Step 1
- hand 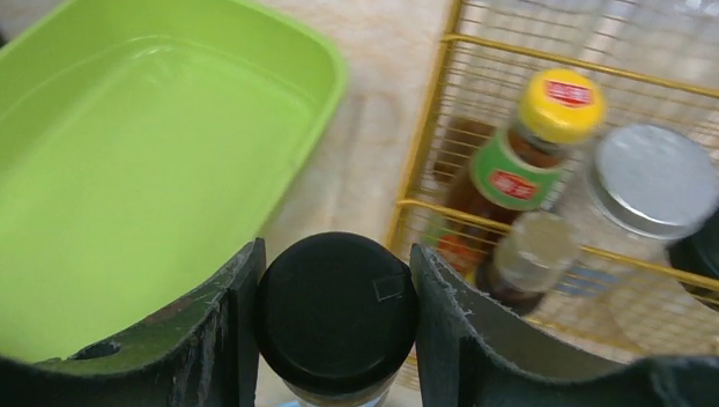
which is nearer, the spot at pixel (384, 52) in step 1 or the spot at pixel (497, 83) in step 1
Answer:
I'd say the spot at pixel (497, 83) in step 1.
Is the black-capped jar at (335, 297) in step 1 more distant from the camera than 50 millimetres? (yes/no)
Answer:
Yes.
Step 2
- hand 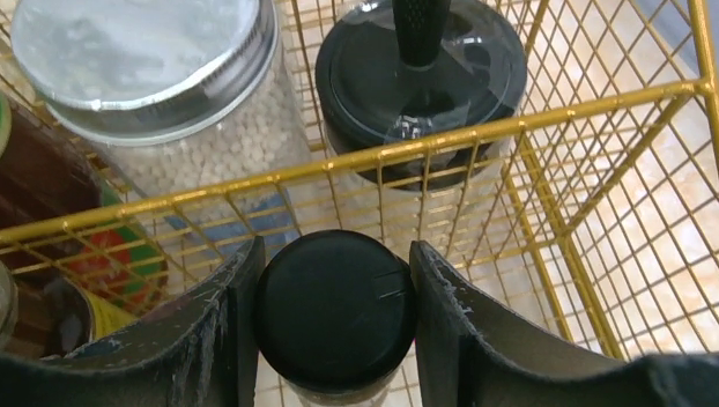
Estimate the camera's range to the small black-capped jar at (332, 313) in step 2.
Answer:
Somewhere near 120 millimetres.
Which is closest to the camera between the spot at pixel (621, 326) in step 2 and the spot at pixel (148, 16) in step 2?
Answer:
It's the spot at pixel (148, 16) in step 2.
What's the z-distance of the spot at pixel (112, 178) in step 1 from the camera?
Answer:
The spot at pixel (112, 178) in step 1 sits about 441 millimetres away.
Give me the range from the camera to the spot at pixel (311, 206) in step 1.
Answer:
Close to 435 millimetres.
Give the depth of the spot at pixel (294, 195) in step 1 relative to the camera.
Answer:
Looks like 440 millimetres.
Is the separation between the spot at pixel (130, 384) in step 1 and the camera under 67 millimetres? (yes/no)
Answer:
Yes.
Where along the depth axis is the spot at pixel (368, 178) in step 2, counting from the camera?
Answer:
That's 142 millimetres.
